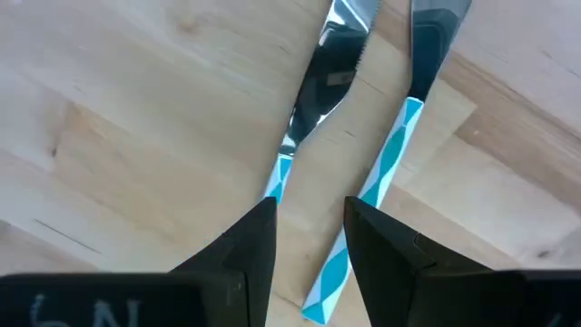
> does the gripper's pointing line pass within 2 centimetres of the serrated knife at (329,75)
no
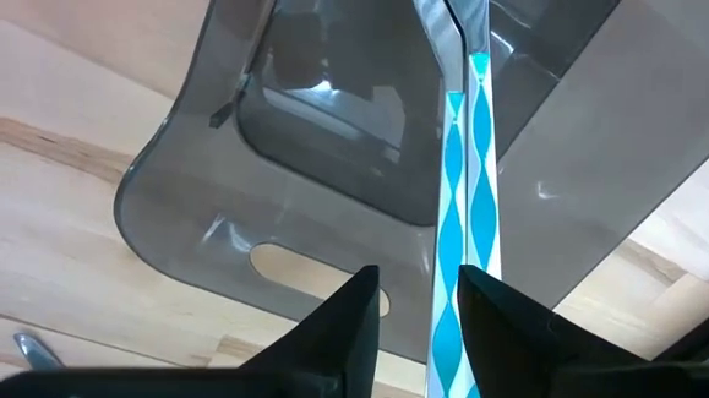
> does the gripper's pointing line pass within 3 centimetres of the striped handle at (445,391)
no
